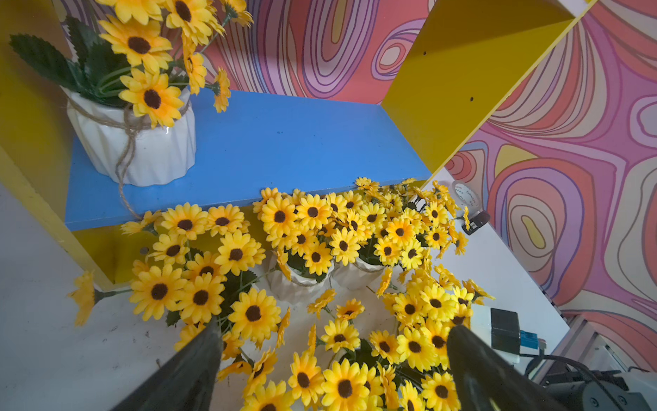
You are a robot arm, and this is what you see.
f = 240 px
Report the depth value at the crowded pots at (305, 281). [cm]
30.8
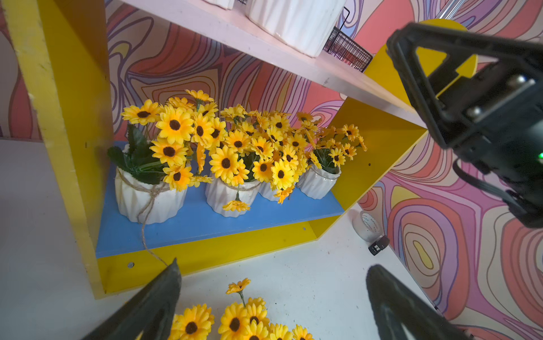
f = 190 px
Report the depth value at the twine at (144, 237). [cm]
25.3
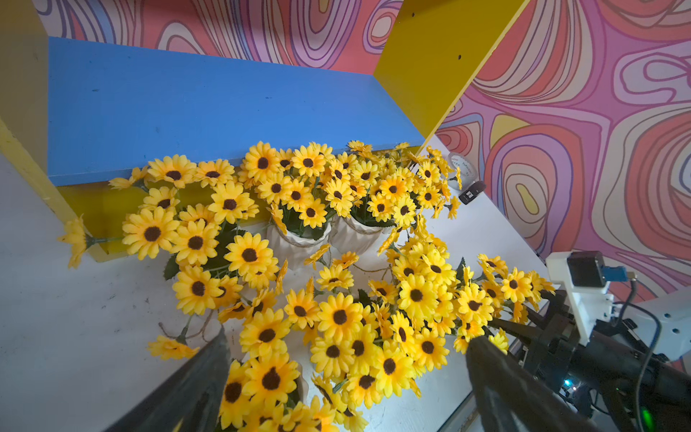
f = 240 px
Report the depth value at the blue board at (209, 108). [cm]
29.9
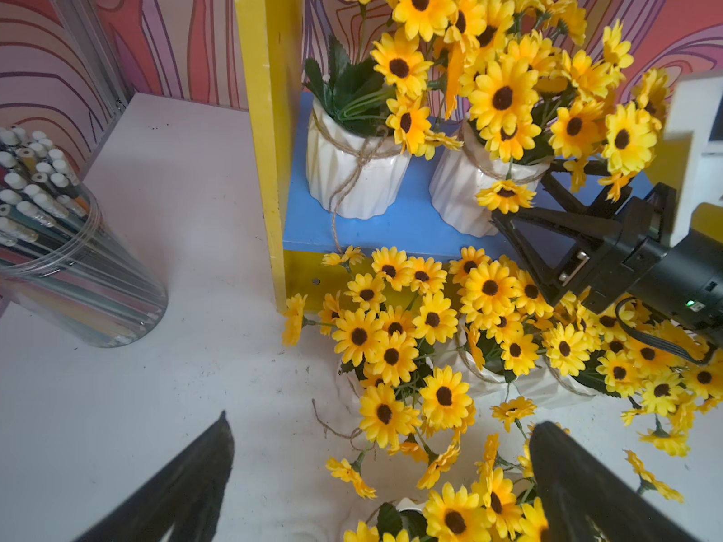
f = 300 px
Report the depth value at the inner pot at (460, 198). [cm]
26.6
